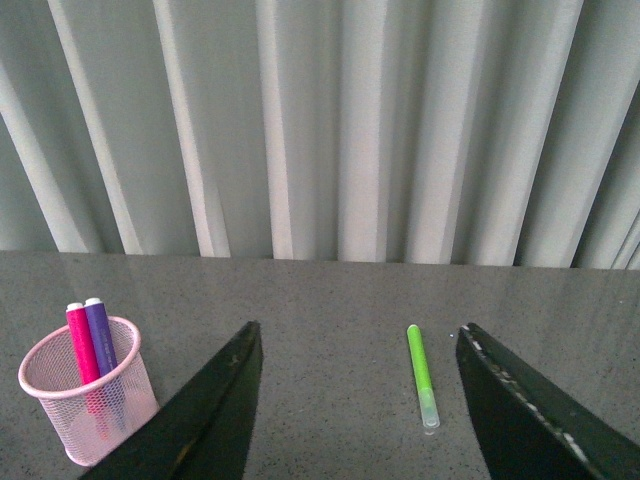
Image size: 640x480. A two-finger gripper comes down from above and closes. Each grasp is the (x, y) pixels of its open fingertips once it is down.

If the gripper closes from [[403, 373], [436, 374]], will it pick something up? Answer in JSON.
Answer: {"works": true}

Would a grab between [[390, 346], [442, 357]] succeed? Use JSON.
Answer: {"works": true}

